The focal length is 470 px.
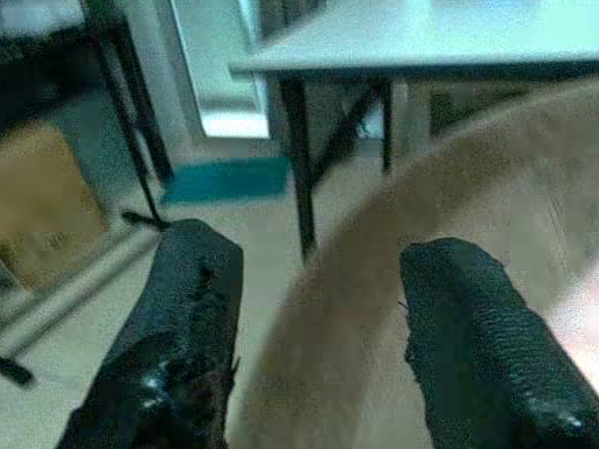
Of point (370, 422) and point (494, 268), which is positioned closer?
point (494, 268)

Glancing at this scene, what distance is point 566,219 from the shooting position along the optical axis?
33.6 cm

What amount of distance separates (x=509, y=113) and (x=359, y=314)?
0.729 ft

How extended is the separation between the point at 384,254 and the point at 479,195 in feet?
0.280

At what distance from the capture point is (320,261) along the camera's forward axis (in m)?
0.331

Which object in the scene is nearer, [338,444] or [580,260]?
[338,444]

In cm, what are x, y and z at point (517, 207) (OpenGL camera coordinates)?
(15.4, 1.3, -33.8)

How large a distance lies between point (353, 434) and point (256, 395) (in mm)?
61

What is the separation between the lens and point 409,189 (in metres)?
0.355

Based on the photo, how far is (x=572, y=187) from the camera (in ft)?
1.119

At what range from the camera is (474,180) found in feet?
1.145

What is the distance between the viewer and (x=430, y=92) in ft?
3.864

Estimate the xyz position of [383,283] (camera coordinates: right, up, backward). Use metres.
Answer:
(0.054, -0.038, -0.307)

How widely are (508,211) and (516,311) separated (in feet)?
0.954

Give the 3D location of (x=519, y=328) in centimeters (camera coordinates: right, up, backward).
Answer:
(3.1, -1.4, -6.7)

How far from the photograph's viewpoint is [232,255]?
0.086 m

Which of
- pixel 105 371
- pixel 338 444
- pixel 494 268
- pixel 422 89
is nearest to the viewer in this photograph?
pixel 105 371

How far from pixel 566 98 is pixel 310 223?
493mm

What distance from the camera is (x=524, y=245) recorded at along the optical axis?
331 mm

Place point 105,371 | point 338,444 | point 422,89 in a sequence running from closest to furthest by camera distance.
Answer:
point 105,371 < point 338,444 < point 422,89

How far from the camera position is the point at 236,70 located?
64.8cm

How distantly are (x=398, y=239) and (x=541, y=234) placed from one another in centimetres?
10.1

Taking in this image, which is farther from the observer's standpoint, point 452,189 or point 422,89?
point 422,89
